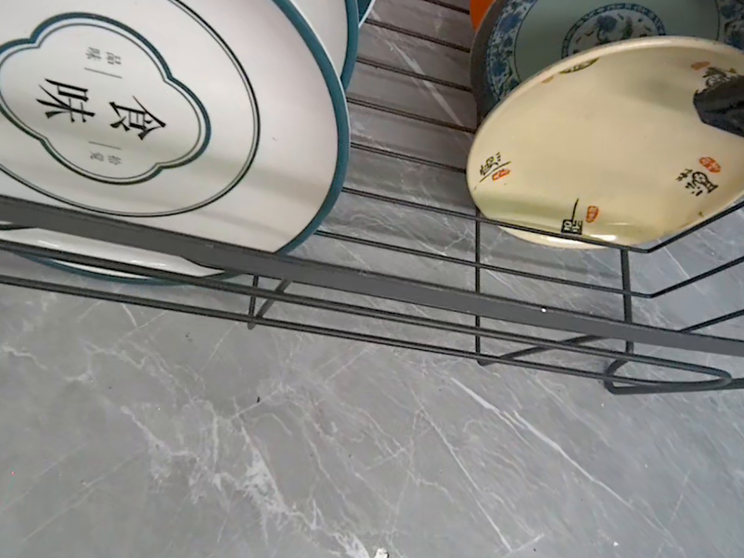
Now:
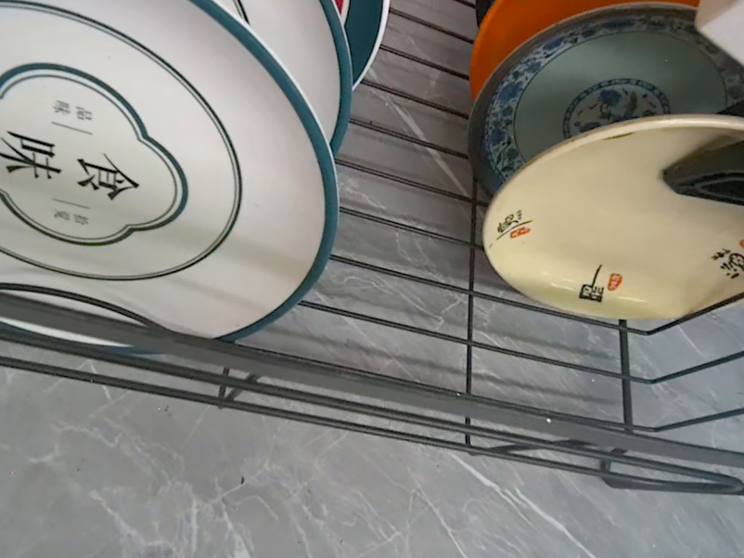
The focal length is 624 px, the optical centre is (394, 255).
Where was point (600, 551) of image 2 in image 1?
[594, 469]
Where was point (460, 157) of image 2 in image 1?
[463, 90]
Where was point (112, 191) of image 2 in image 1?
[142, 131]
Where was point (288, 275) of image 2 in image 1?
[306, 200]
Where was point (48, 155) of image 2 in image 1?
[82, 100]
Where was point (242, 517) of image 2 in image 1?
[259, 432]
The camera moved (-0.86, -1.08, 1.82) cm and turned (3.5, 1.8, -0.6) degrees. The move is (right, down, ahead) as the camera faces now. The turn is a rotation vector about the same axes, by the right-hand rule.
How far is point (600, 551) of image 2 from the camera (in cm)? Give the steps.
Same point in image 1: (594, 469)
Lens distortion: small, but non-square pixels can throw off triangulation
Estimated depth: about 33.2 cm
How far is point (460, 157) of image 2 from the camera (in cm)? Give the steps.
Same point in image 1: (463, 90)
Lens distortion: small, but non-square pixels can throw off triangulation
Estimated depth: about 38.9 cm
